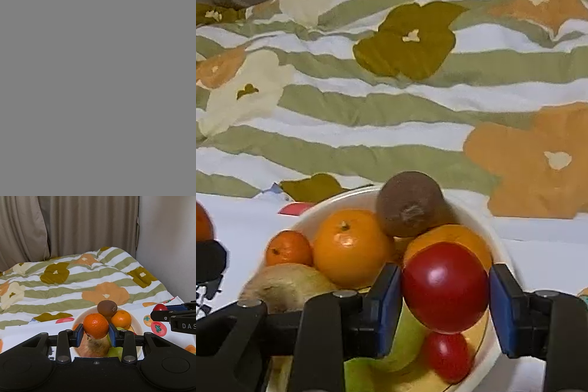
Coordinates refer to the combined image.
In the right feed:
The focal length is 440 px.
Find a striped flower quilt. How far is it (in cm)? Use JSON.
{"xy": [435, 91], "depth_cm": 80.5}
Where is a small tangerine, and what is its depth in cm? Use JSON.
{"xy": [288, 248], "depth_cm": 30.1}
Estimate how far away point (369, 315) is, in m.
0.103
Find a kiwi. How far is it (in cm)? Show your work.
Pixel: (410, 203)
Edges: (376, 216), (442, 192)
Size in the image = sqrt((442 - 376)^2 + (216 - 192)^2) = 70 px
True size: about 4.8 cm
Distance from the camera = focal length * true size / size in the image = 440 * 4.8 / 70 = 30.2 cm
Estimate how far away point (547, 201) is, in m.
0.581
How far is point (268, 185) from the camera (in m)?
0.726
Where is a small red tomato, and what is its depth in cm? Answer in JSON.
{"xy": [448, 356], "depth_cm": 24.7}
